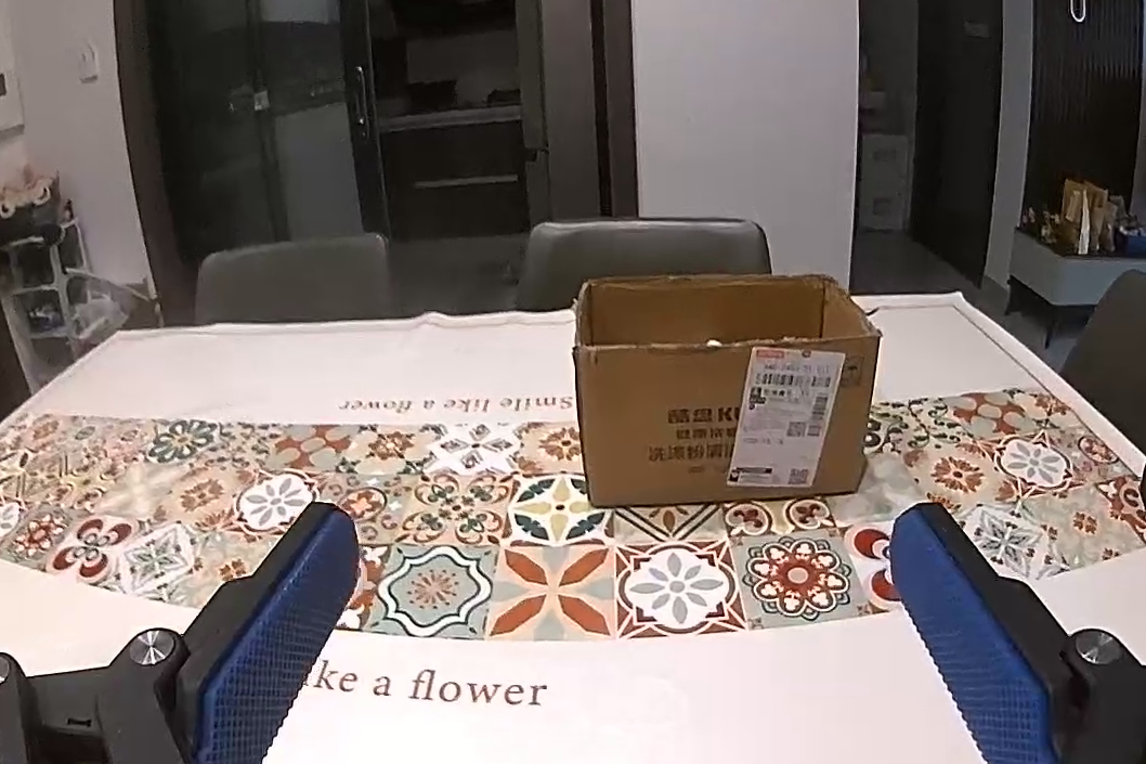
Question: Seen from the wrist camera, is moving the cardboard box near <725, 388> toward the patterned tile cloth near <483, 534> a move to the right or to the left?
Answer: left

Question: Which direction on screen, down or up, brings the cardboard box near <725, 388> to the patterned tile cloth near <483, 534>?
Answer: down

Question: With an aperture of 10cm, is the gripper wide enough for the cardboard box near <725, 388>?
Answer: No

